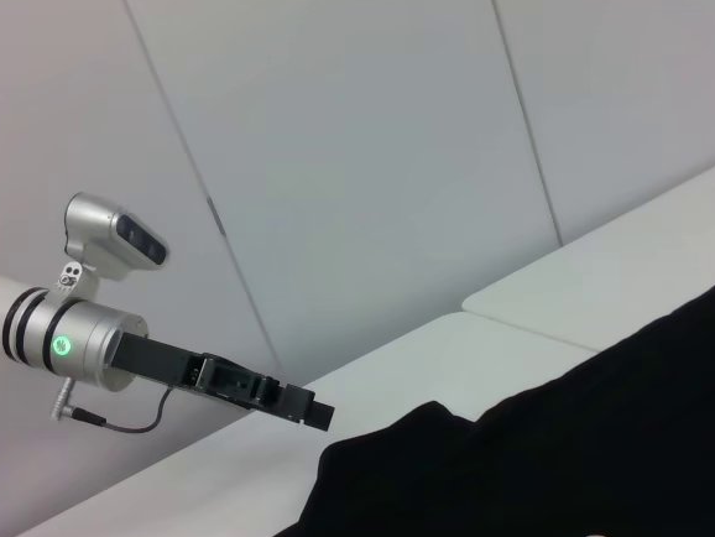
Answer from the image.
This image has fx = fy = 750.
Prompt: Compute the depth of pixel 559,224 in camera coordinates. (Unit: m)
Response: Around 1.002 m

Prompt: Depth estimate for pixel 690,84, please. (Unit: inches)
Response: Around 40.1 in

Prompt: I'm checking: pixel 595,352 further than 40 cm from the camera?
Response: Yes

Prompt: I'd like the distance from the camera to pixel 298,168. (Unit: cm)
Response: Around 88.1 cm

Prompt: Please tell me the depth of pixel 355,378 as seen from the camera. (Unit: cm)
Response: Around 81.8 cm

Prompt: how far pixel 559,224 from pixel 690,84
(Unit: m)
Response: Around 0.259 m

